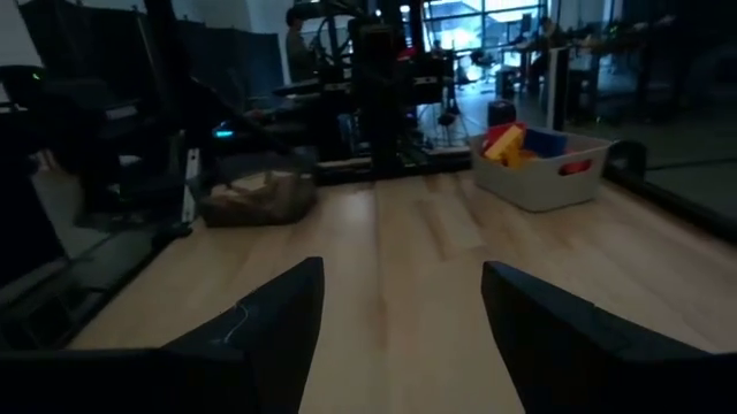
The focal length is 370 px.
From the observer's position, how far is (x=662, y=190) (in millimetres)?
519

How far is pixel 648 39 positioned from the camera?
4.187 meters

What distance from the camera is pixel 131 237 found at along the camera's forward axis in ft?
2.080

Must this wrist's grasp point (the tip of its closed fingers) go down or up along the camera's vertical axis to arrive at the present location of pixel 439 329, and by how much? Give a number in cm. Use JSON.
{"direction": "down", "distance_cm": 9.3}

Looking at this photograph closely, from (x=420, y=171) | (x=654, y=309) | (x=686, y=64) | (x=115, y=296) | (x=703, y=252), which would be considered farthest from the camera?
(x=686, y=64)

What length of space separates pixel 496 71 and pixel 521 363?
505.6 cm

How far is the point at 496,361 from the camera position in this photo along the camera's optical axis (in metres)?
0.303

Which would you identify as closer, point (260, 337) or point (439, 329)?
point (260, 337)

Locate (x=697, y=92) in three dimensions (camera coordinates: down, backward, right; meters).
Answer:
(-1.295, -4.121, 3.632)

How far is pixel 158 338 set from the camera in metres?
0.382

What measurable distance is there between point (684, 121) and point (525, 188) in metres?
4.828

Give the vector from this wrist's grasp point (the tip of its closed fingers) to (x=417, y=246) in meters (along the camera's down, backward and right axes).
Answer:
(0.032, -0.384, 0.050)

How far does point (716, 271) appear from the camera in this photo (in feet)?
1.216

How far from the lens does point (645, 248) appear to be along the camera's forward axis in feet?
1.389

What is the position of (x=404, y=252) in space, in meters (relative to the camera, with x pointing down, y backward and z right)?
(0.057, -0.484, 0.043)

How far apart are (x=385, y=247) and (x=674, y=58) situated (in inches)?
206.76

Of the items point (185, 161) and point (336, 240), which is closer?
point (336, 240)

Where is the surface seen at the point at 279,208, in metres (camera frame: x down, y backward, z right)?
(0.000, -0.603, -0.149)

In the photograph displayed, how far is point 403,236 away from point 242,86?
14.218 feet

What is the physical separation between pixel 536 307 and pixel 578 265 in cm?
38.9

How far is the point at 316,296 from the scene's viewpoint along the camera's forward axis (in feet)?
0.310

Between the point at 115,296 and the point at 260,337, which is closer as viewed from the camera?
the point at 260,337

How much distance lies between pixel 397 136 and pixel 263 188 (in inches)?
11.33

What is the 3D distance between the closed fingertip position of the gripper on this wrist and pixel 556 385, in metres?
0.048

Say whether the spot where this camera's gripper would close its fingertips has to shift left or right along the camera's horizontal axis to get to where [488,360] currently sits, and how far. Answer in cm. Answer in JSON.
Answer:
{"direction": "right", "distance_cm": 8.6}

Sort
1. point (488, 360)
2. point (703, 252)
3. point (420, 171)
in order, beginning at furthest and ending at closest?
1. point (420, 171)
2. point (703, 252)
3. point (488, 360)

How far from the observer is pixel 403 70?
575 mm
